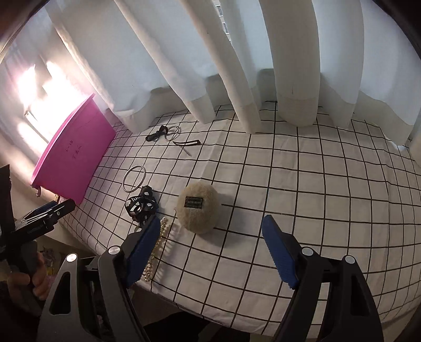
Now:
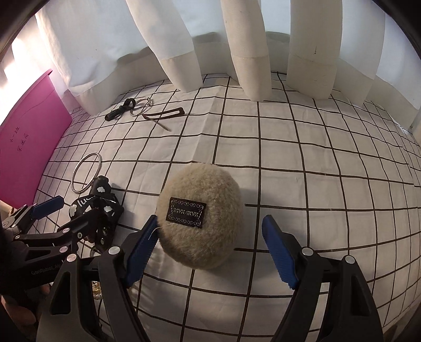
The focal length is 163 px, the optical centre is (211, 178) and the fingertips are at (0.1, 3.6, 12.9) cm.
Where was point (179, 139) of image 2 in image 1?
[195, 162]
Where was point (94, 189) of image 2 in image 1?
[142, 192]
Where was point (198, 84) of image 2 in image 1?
[211, 117]
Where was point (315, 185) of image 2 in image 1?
[274, 198]
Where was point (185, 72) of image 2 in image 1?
[201, 110]
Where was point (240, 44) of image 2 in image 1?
[232, 95]
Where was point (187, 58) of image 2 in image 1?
[202, 100]
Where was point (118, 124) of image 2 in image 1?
[156, 145]
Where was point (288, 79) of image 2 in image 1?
[279, 111]
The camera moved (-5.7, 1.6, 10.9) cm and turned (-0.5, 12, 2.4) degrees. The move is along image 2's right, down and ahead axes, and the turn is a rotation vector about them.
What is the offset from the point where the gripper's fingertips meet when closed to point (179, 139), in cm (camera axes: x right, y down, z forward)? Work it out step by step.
Match in image 1: (195, 162)
Lens distortion: too large to triangulate
Depth by eye ≈ 18.7 cm
Right of the camera ≈ -3.8 cm
Down from the camera ≈ -4.7 cm
From the fingertips = (right, down, depth) - fingertips = (-3.8, -4.7, 18.7) - (0.1, 3.6, 12.9) = (-3.9, -8.3, 5.8) cm
Between the fingers? no
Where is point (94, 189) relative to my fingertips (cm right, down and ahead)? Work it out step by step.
Match in image 1: (142, 192)
Lens distortion: too large to triangulate
Depth by eye ≈ 14.3 cm
Right of the camera ≈ -12.8 cm
Down from the camera ≈ 1.1 cm
From the fingertips = (right, down, depth) - fingertips = (-12.8, 1.1, 14.3) - (0.1, 3.6, 12.9) = (-12.9, -2.5, 1.4) cm
Between the fingers? no
